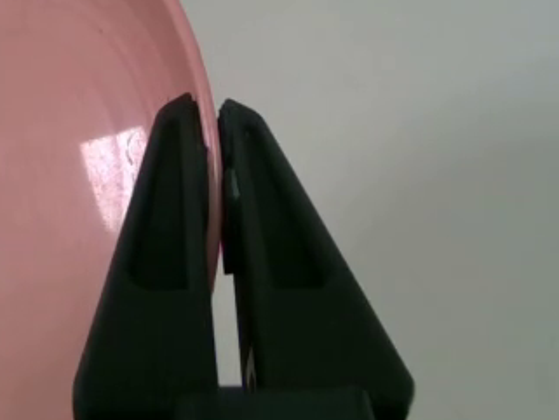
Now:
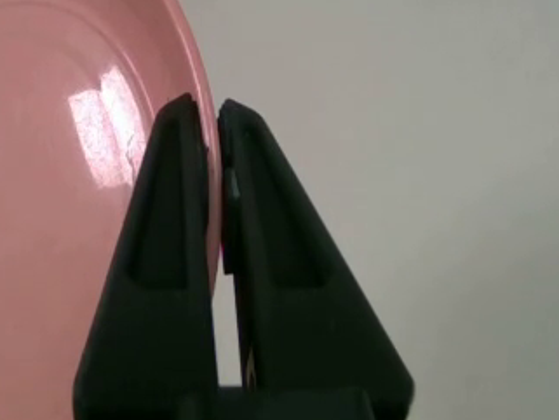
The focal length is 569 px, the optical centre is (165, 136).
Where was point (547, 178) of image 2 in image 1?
[523, 110]
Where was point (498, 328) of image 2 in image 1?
[472, 279]
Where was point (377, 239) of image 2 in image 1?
[340, 188]
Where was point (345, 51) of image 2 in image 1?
out of view
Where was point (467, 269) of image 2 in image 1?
[438, 215]
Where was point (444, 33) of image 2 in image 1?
out of view
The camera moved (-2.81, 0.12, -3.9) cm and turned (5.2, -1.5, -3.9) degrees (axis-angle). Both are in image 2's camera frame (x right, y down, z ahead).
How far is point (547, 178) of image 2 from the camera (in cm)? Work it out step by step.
In image 1: (523, 110)
Lens distortion: too large to triangulate
Estimated depth ~ 33.4 cm
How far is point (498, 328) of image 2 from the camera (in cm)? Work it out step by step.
In image 1: (472, 279)
Lens distortion: too large to triangulate
Estimated depth ~ 29.5 cm
